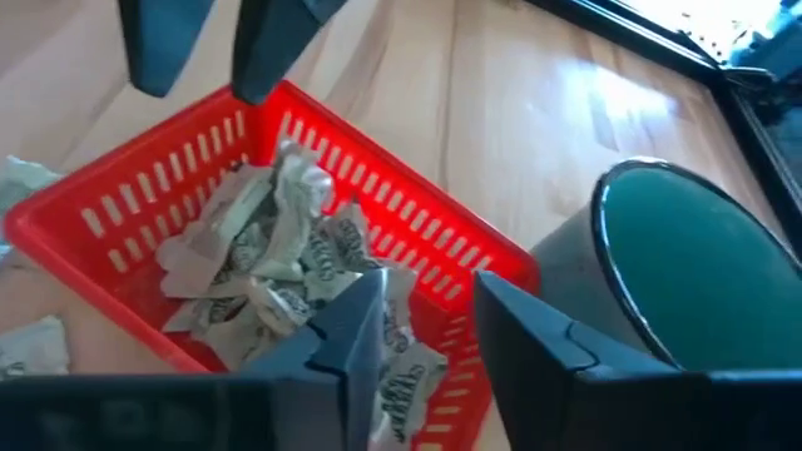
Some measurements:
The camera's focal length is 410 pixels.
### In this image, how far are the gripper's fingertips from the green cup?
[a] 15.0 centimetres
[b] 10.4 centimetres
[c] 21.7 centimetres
a

